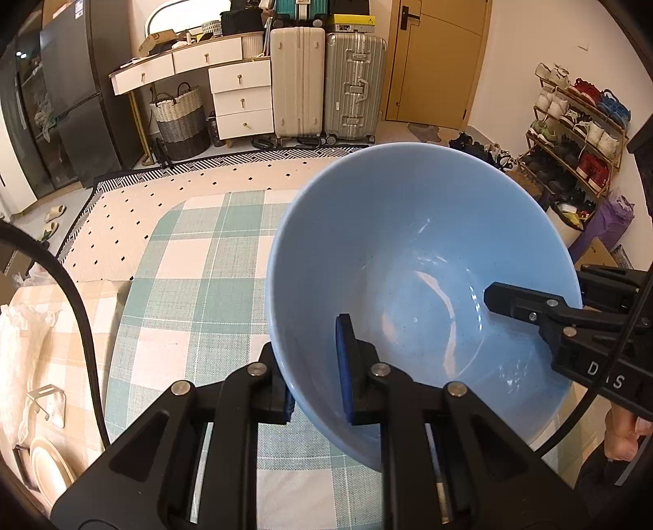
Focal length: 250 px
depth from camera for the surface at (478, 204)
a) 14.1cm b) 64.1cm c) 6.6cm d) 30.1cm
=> a
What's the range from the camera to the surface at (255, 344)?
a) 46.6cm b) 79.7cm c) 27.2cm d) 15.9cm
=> c
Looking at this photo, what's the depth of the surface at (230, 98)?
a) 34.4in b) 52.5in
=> b
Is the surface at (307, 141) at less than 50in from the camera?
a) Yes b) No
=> b
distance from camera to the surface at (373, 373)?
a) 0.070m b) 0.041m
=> a
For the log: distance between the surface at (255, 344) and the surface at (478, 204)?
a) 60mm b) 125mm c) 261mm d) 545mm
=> c
